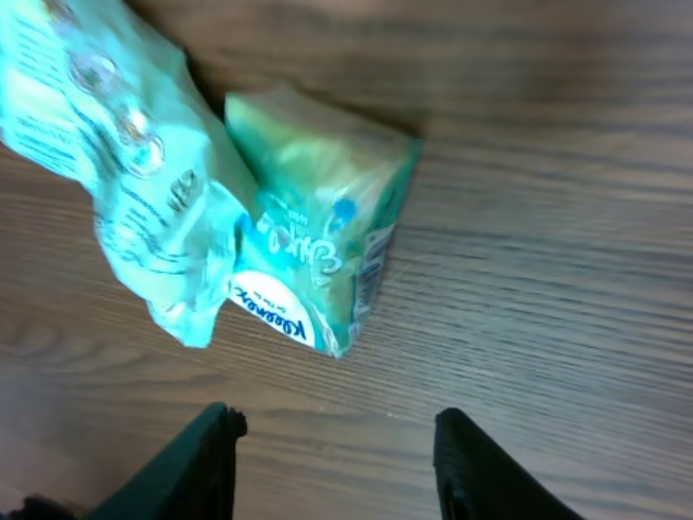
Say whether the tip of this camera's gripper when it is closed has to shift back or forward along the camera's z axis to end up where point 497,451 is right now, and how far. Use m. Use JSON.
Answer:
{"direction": "back", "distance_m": 0.022}

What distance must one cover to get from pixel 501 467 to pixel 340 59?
117 millimetres

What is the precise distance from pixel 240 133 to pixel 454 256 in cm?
7.7

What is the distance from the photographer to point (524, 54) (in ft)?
0.397

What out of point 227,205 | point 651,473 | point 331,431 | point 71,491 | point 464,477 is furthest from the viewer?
point 71,491

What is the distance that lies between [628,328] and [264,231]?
0.115m

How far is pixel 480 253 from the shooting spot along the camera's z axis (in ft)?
0.495

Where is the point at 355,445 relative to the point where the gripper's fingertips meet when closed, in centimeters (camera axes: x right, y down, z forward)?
(0.5, 5.1, 12.0)

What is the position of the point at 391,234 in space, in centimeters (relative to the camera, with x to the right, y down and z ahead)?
(1.5, -0.9, 15.9)

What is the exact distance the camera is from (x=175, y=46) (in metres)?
0.150

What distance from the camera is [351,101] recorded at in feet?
0.471

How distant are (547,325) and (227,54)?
0.137 metres

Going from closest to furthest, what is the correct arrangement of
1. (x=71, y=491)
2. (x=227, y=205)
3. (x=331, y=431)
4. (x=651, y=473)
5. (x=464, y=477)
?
(x=464, y=477), (x=227, y=205), (x=651, y=473), (x=331, y=431), (x=71, y=491)

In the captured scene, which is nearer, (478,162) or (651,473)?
(478,162)

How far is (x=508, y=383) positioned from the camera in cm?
16.9

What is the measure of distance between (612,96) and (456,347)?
0.094m

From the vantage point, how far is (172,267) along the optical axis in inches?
5.20

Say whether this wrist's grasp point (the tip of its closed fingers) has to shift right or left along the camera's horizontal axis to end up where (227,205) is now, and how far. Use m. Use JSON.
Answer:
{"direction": "left", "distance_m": 0.031}

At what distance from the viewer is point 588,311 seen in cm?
14.6

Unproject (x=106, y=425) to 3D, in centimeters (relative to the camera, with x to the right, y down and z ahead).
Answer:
(-15.1, 10.4, 29.3)

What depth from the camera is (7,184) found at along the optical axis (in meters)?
0.222

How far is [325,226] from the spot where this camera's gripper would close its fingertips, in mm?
54

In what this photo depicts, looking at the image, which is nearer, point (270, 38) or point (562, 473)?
point (270, 38)

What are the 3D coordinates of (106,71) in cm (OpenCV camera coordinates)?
(-6.9, -5.4, 13.3)

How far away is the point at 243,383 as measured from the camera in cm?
22.4

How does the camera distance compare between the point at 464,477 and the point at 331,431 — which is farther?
the point at 331,431
